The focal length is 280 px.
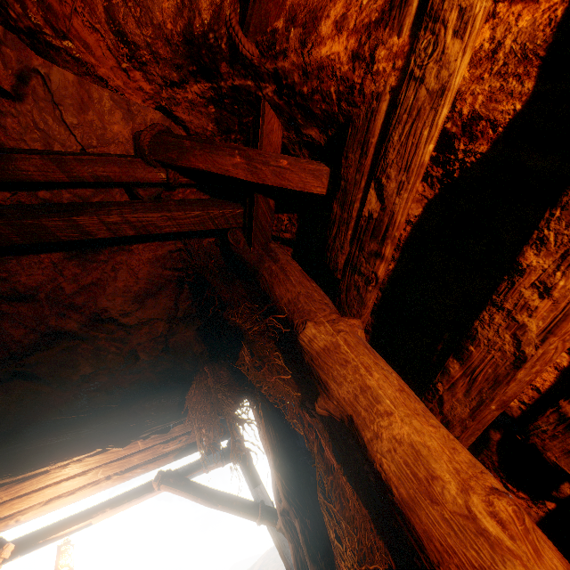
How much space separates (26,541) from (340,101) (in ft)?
21.5

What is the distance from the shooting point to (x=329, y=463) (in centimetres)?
140

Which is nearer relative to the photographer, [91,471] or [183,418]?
[183,418]

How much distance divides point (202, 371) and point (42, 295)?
157cm

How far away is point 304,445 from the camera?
9.78ft

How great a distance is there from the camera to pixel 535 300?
878 mm

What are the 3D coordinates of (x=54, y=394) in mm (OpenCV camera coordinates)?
(-2274, 1077, 2814)

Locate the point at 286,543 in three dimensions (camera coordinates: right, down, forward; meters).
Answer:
(0.02, 3.89, 4.29)

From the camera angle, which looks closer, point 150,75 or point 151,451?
point 150,75

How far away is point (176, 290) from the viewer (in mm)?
2818

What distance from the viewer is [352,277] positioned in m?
1.63

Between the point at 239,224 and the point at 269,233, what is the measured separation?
0.95 ft

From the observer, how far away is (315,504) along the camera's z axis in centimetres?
250

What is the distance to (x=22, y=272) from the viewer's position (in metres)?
2.16

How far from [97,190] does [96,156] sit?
0.28 m

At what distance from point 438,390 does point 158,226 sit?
1993 mm

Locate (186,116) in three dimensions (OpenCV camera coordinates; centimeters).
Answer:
(-66, -114, 192)

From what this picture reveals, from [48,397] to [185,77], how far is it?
10.3 ft

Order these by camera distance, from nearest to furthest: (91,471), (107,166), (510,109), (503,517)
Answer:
1. (503,517)
2. (510,109)
3. (107,166)
4. (91,471)

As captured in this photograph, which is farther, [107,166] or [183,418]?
[183,418]

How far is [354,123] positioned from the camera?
1.42 meters

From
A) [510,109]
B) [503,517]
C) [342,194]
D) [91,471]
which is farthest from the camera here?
[91,471]

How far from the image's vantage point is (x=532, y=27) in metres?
0.88
